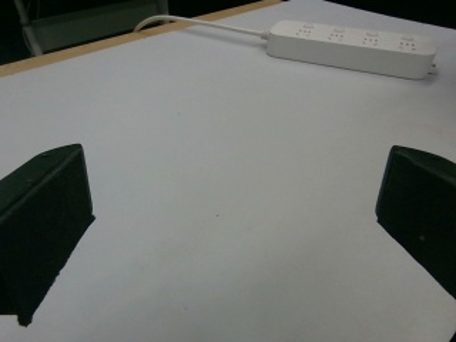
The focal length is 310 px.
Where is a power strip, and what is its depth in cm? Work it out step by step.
Pixel: (389, 53)
Opposite edges: (268, 39), (432, 59)
Apparent size = sqrt((432 - 268)^2 + (59 - 39)^2) = 165 px
Real size: about 19.7 cm
Depth = focal length * real size / apparent size = 310 * 19.7 / 165 = 37.0 cm
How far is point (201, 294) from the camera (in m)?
0.181
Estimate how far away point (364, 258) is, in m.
0.195
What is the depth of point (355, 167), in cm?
25.9
